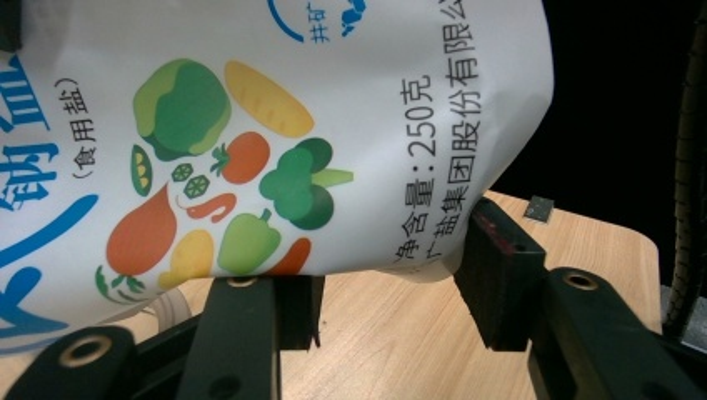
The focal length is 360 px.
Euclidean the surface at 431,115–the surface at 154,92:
5 cm
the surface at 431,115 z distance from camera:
7 cm
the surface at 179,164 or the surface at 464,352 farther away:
the surface at 464,352
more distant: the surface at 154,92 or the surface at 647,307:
the surface at 647,307
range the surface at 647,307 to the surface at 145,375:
30 cm
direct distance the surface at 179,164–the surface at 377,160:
4 cm
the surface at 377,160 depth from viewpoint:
7 cm
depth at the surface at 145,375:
6 cm
